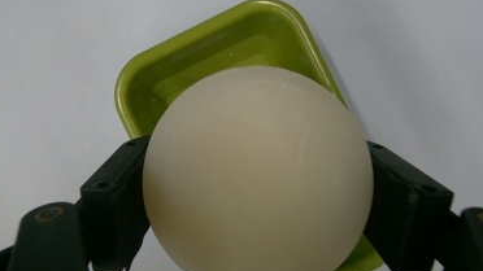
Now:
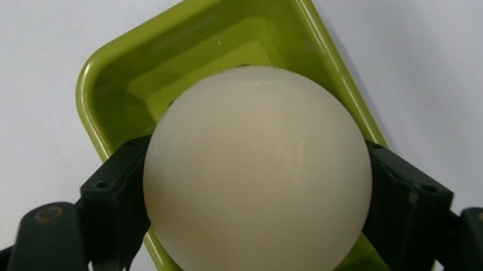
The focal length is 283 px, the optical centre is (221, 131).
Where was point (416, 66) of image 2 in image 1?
[393, 79]
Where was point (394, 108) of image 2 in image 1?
[374, 113]
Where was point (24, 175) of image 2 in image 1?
[56, 163]
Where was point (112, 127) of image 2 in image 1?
[142, 121]
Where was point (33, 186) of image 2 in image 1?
[64, 172]
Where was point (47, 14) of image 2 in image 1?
[83, 26]
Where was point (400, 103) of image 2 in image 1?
[380, 109]
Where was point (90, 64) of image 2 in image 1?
[127, 69]
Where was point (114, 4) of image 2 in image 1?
[142, 19]
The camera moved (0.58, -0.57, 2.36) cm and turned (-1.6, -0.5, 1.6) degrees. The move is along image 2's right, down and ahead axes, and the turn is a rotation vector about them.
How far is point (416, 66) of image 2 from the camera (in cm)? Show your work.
Match in image 1: (393, 79)
Lens distortion: small
Corrected for the turn = (393, 79) rotated by (1.6, 0.5, -1.6) degrees = (396, 66)
Shift in x = 396 - 416 = -20 px
Pixels from centre = 396 - 221 = 175 px
Depth = (focal length * move right - pixels from centre * move ahead) / shift = (283 * 0.58 - 175 * 2.36) / (-20) = (164.14 - 413) / (-20) = -248.86 / (-20) = 12.4 cm
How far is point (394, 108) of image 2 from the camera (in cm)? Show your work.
Match in image 1: (374, 113)
Lens distortion: small
Corrected for the turn = (374, 113) rotated by (1.6, 0.5, -1.6) degrees = (377, 101)
Shift in x = 377 - 394 = -17 px
Pixels from centre = 377 - 221 = 156 px
Depth = (focal length * move right - pixels from centre * move ahead) / shift = (283 * 0.58 - 156 * 2.36) / (-17) = (164.14 - 368.16) / (-17) = -204.02 / (-17) = 12.0 cm
